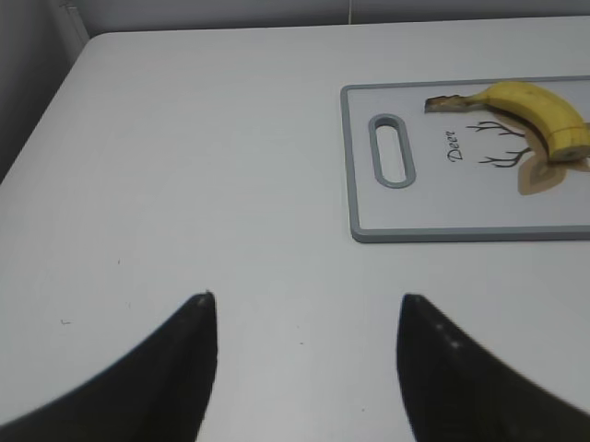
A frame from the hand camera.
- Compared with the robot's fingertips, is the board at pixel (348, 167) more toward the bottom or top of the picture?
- The board at pixel (348, 167) is nearer the top of the picture than the robot's fingertips.
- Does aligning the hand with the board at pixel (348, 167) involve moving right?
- Yep.
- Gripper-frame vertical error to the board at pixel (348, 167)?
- You'd move 5.1 centimeters down.
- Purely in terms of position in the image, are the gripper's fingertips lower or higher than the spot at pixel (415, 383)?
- In the image, the gripper's fingertips appear higher than the spot at pixel (415, 383).
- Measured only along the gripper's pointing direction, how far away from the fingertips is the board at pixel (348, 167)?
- Around 34.6 centimeters forward.
